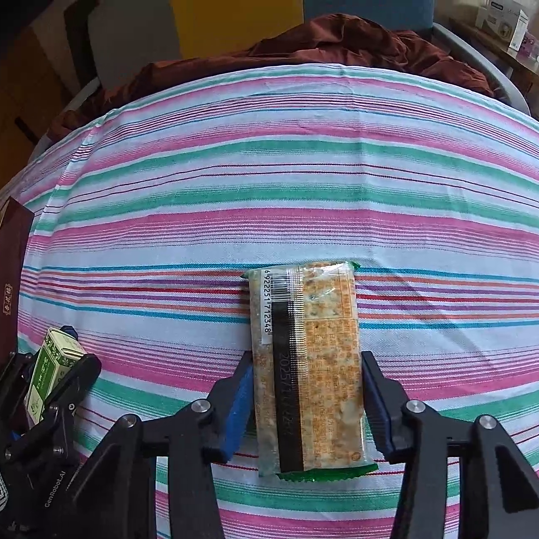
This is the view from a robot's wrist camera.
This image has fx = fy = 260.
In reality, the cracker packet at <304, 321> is 46mm wide.
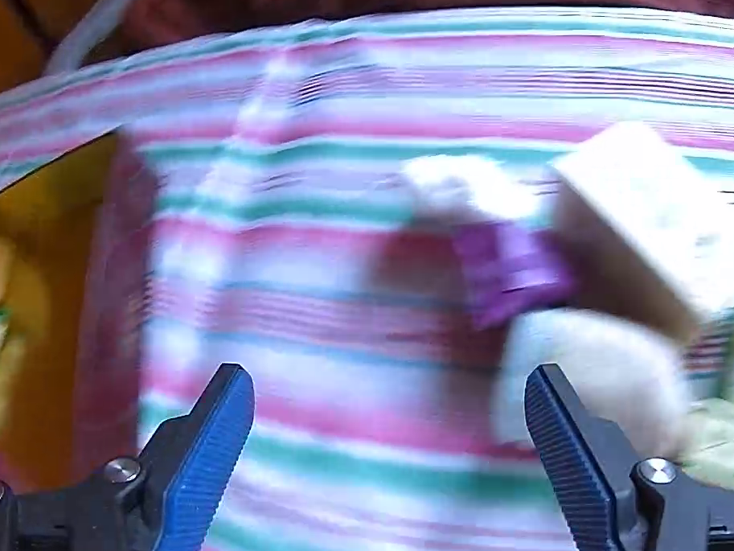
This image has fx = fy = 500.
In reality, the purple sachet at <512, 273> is 42mm wide.
